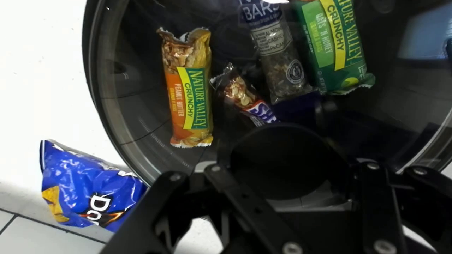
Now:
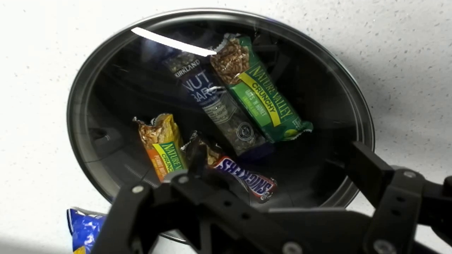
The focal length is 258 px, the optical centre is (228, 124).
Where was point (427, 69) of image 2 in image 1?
out of view
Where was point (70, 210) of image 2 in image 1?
[44, 142]
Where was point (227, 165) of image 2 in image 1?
[263, 111]
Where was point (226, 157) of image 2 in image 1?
[262, 101]
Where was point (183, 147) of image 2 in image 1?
[213, 79]
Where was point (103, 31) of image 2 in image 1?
out of view
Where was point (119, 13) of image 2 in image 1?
out of view
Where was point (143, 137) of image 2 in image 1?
[166, 56]
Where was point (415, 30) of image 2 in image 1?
out of view
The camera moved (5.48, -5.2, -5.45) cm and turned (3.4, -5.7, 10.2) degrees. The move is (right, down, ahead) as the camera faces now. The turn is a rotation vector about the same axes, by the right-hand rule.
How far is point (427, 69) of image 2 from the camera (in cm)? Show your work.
Match in image 1: out of view, so can't triangulate
Depth by eye ≈ 25.2 cm
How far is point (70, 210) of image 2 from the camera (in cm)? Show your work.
Match in image 1: (44, 142)
Lens distortion: small
Without the rotation = (44, 142) rotated by (-3.4, 5.7, -10.2) degrees = (86, 184)
Shift in y = 184 − 210 = -26 px
Pixels from centre = 184 − 124 = 60 px
Depth = (focal length × move down − pixels from centre × move ahead) ÷ shift = (258 × (-5.2) − 60 × (-5.45)) ÷ (-26) = (-1341.6 − (-327)) ÷ (-26) = -1014.6 ÷ (-26) = 39.0 cm
